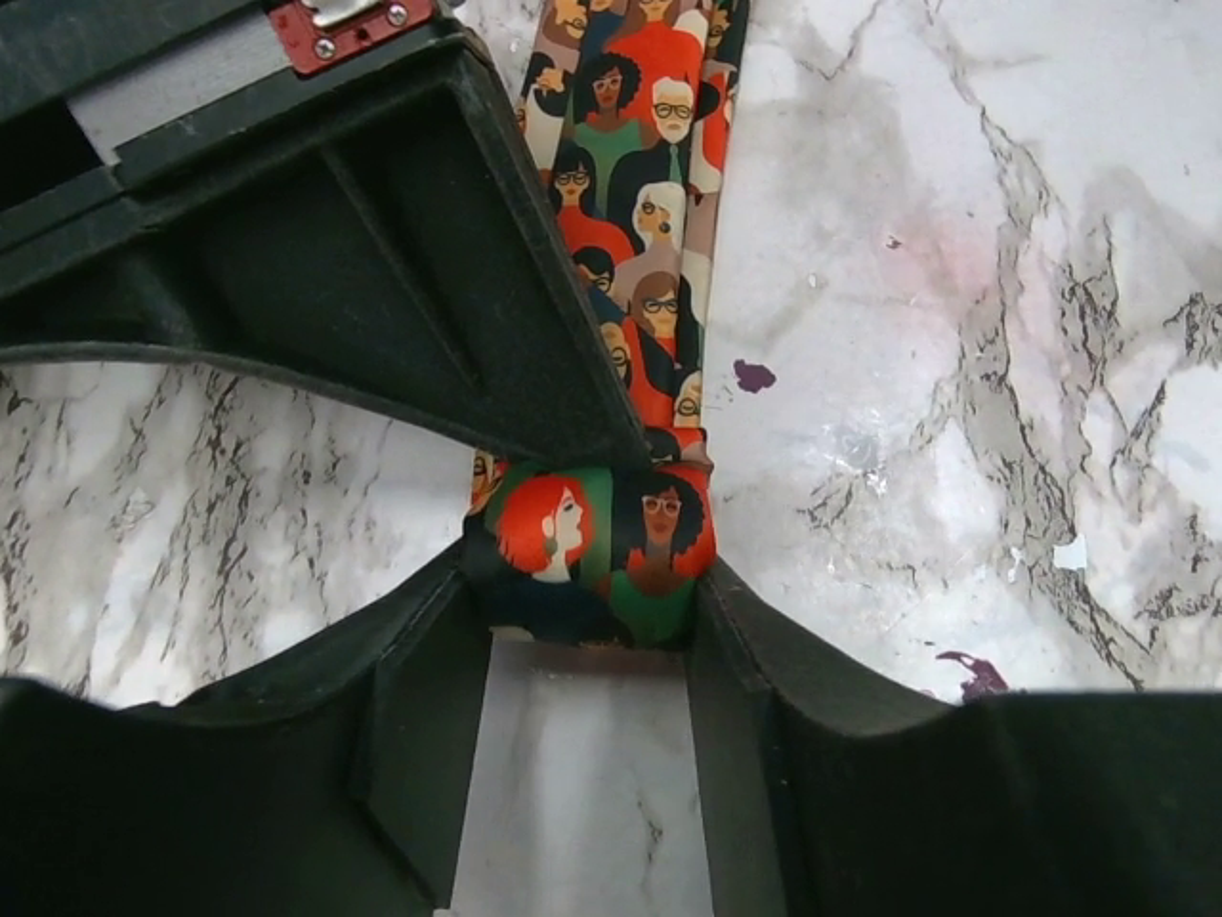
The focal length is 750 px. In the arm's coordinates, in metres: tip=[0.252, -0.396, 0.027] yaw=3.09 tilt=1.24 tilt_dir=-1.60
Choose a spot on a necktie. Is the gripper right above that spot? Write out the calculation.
Necktie: at (583, 554)
Going straight down, the gripper lands at: (584, 561)
Offset right in the image: about 0.002 m
Offset up in the image: about -0.005 m
Image right, in the arm's axes = (cos(yaw), sin(yaw)) = (cos(3.09), sin(3.09)) = (-0.999, 0.052)
Image up, in the arm's axes = (-sin(yaw), cos(yaw)) = (-0.052, -0.999)
Move = offset right * image right + offset up * image up = 0.002 * (-0.999, 0.052) + (-0.005) * (-0.052, -0.999) = (-0.002, 0.005) m
New position = tip + move = (0.252, -0.396) + (-0.002, 0.005) = (0.250, -0.391) m
Distance to move = sqrt((-0.002)^2 + 0.005^2) = 0.005 m
Lined up (within 0.02 m)? 0.005 < 0.02, so yes
